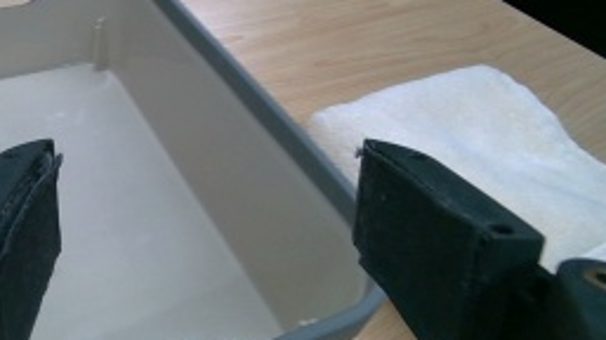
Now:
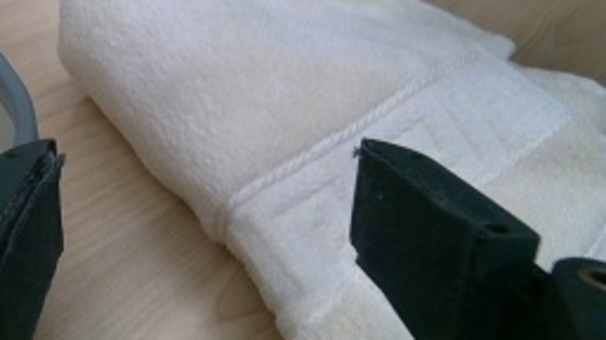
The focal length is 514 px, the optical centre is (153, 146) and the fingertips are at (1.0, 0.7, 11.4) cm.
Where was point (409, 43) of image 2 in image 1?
[600, 200]
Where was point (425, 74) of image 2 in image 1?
out of view
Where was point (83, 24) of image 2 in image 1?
[333, 146]
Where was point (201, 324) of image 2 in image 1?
out of view
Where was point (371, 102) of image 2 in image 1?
[583, 248]
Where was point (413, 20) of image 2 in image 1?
[597, 178]
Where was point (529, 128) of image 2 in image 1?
out of view
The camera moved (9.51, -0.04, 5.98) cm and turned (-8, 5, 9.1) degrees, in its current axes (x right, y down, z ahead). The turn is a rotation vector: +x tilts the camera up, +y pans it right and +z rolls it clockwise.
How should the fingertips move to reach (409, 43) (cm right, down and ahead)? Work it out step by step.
Same point in image 1: (600, 200)
Lens distortion: small
With the camera's turn undone = (600, 200) rotated by (8, -5, -9.1) degrees = (526, 64)
Shift in x = 526 - 409 = 117 px
Pixels from centre = 526 - 153 = 373 px
Depth = (focal length * move right - pixels from centre * move ahead) / shift = (514 * 9.51 - 373 * 5.98) / 117 = (4888.14 - 2230.54) / 117 = 2657.6 / 117 = 22.7 cm
Right of the camera = (x - centre x) * depth / focal length = (409 - 153) * 22.7 / 514 = 11.3 cm
Down from the camera = (y - centre y) * depth / focal length = (43 - 146) * 22.7 / 514 = -4.5 cm
From the fingertips = (right, down, depth) - fingertips = (11.3, -4.5, 22.7) - (1.0, 0.7, 11.4) = (10.3, -5.2, 11.3) cm
Between the fingers? no
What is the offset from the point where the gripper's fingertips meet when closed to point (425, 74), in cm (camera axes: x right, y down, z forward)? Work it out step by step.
Same point in image 1: out of view, so can't triangulate
Depth ~ 20.2 cm
Right of the camera = (x - centre x) * depth / focal length = (425 - 153) * 20.2 / 514 = 10.7 cm
Down from the camera = (y - centre y) * depth / focal length = (74 - 146) * 20.2 / 514 = -2.8 cm
From the fingertips = (right, down, depth) - fingertips = (10.7, -2.8, 20.2) - (1.0, 0.7, 11.4) = (9.7, -3.5, 8.8) cm
Between the fingers? no
